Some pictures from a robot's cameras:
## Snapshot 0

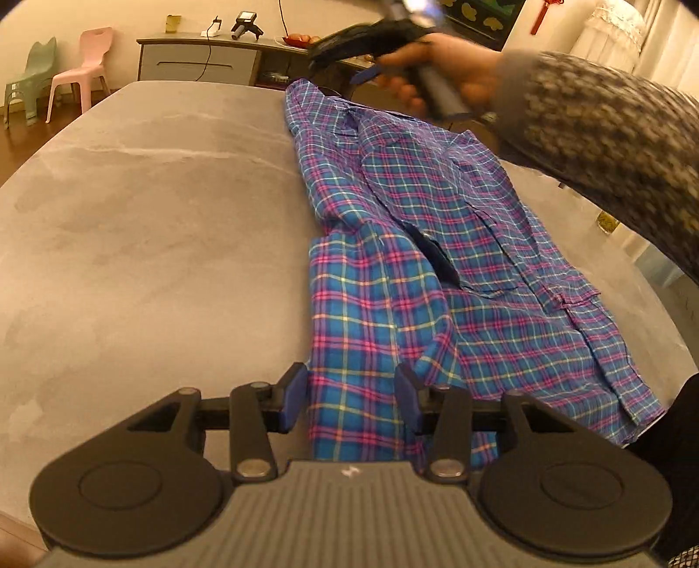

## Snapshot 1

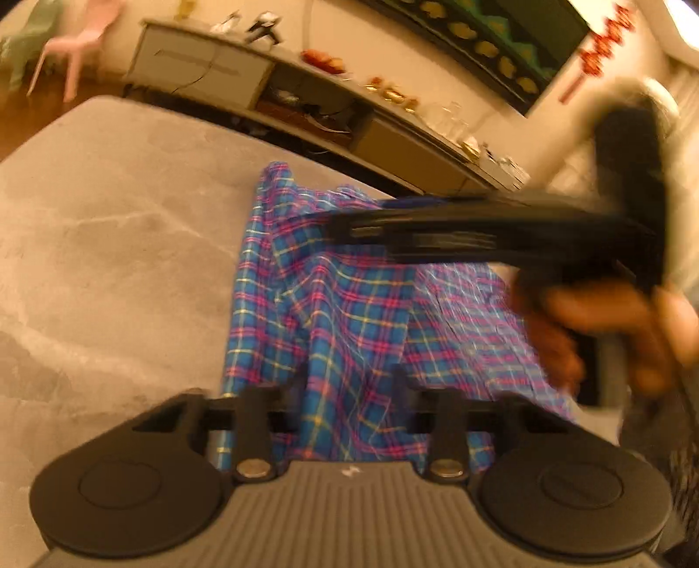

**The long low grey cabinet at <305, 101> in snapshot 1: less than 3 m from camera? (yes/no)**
Yes

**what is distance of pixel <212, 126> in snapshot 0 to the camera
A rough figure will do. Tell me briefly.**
Maybe 0.35 m.

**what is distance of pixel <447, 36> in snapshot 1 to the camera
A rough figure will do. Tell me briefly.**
Close to 1.13 m.

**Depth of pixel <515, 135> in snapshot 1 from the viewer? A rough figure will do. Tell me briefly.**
Somewhere near 1.62 m.

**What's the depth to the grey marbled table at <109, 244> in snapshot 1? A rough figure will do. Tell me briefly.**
Maybe 0.18 m.

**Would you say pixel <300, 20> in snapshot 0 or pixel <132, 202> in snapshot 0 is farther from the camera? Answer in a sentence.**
Pixel <300, 20> in snapshot 0 sits farther back.

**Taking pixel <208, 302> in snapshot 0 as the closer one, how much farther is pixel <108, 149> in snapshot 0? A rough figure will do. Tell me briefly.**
by 0.07 m

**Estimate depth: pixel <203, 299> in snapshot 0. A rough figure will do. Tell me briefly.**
0.18 m.

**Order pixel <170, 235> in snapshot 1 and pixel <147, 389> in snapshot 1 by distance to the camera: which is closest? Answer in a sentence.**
Pixel <147, 389> in snapshot 1 sits closer.

